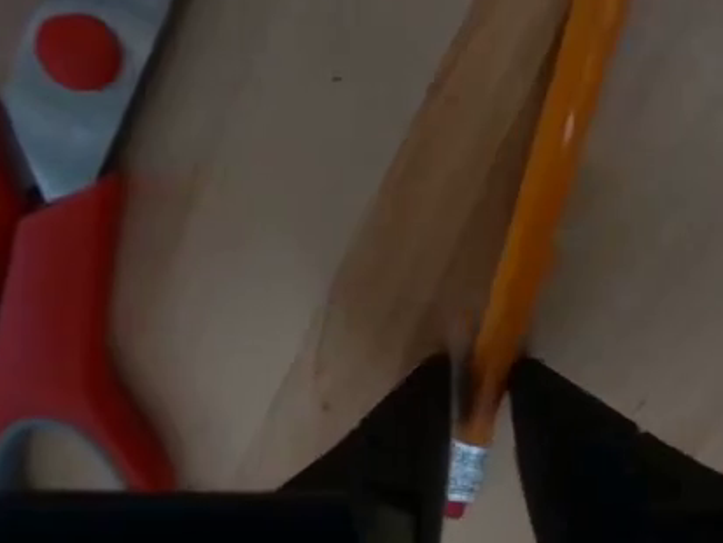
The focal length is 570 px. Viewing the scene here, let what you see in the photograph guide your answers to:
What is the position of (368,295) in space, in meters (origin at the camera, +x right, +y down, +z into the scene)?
(0.001, 0.004, 0.091)

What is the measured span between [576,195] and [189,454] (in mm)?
80

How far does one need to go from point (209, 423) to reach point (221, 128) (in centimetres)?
5.1

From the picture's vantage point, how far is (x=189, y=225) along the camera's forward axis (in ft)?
0.288

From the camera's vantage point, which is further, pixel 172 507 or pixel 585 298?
pixel 585 298

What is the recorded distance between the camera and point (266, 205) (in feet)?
0.282

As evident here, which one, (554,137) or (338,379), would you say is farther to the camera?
(338,379)

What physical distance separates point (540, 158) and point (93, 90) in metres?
0.060

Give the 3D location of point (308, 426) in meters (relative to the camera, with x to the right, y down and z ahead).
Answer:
(-0.009, 0.028, 0.102)

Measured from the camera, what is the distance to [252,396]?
10.0 cm

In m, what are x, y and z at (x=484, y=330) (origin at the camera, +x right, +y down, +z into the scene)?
(0.020, 0.010, 0.091)

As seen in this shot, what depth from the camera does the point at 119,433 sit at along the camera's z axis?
102 mm

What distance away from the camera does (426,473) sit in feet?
0.219

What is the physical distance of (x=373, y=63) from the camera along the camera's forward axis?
0.253ft

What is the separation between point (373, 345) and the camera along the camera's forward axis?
94mm

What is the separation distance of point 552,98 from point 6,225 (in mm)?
79

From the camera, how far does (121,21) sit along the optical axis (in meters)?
0.076

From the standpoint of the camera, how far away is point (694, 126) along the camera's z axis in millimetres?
77

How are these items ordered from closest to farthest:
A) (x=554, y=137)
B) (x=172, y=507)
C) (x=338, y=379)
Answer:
(x=172, y=507), (x=554, y=137), (x=338, y=379)

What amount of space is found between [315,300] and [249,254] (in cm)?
1.2

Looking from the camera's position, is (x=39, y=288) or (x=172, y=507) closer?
(x=172, y=507)

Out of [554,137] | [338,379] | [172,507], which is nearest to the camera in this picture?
[172,507]
